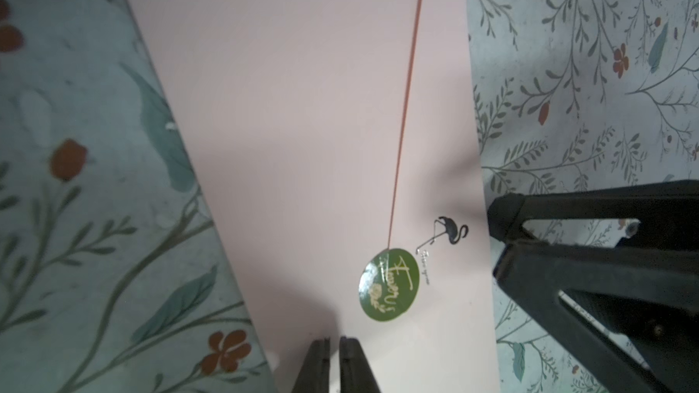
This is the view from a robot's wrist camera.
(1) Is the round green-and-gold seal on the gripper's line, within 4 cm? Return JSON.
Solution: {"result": true}
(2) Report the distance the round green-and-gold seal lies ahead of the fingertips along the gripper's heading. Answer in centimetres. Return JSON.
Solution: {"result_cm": 1.4}
